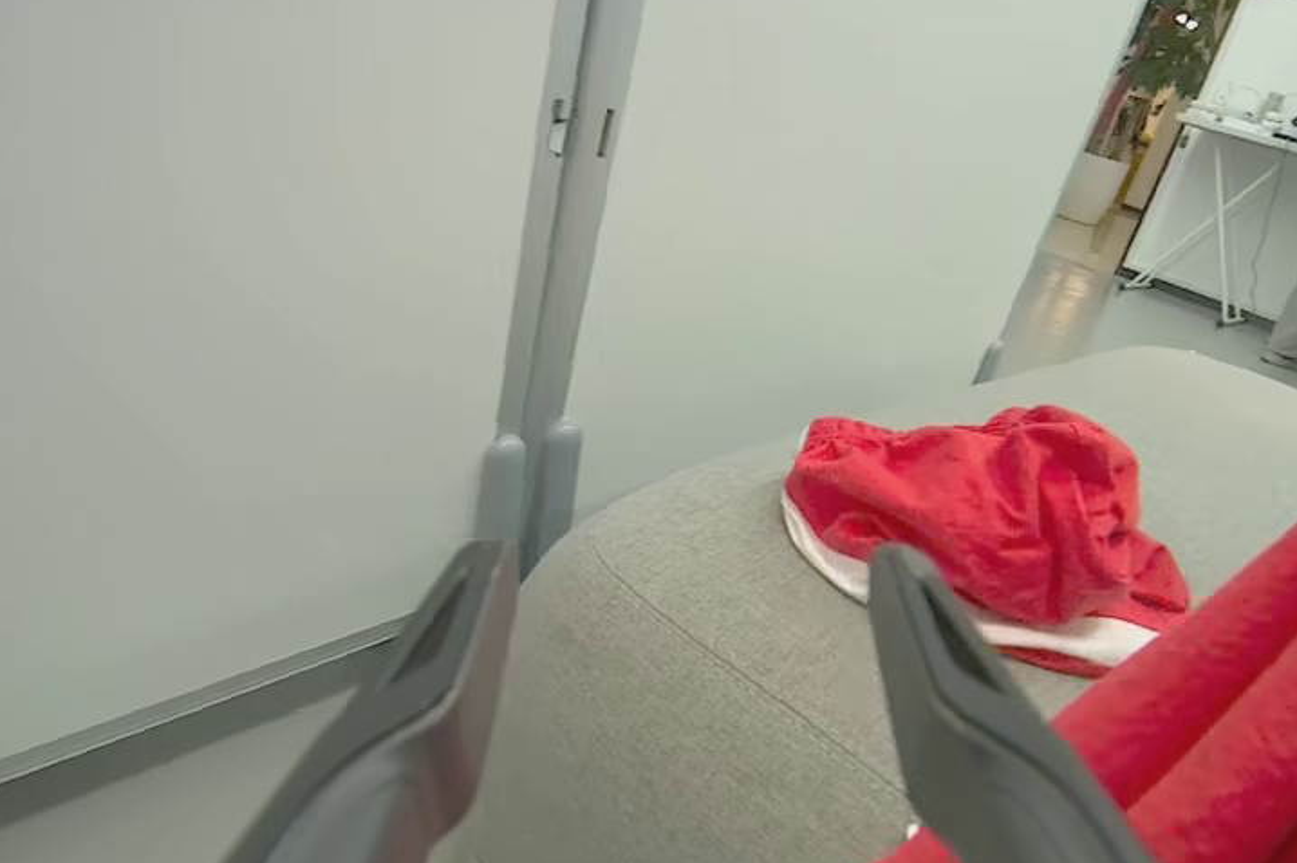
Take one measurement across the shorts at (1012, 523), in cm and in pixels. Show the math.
True size ~ 20.3 cm
Opposite edges: (801, 447), (1185, 585)
Apparent size = sqrt((1185 - 801)**2 + (585 - 447)**2) = 408 px
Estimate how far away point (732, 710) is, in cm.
38.5
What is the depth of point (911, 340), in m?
1.19
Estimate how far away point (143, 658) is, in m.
0.58
